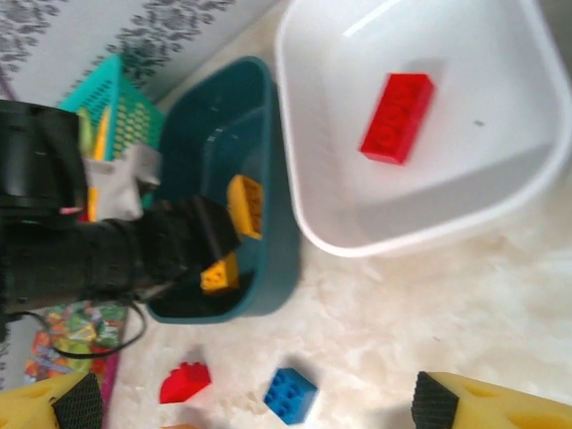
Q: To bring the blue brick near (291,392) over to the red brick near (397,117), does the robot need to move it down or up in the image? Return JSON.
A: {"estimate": "up"}
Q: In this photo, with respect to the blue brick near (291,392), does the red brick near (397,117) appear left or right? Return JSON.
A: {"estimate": "right"}
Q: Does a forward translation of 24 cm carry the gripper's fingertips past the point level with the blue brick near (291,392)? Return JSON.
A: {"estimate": true}
